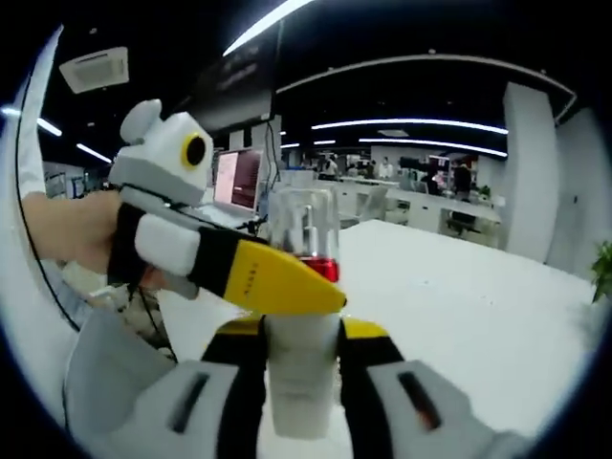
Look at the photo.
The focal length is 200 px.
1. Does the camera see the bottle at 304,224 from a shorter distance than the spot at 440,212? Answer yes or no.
Yes
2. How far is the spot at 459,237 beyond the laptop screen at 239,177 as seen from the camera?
~1.81 m
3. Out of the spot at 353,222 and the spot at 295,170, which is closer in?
The spot at 353,222
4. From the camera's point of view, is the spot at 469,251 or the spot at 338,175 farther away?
The spot at 338,175
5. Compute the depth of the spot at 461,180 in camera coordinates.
~2.96 m
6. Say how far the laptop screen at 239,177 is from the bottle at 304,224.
~0.67 m
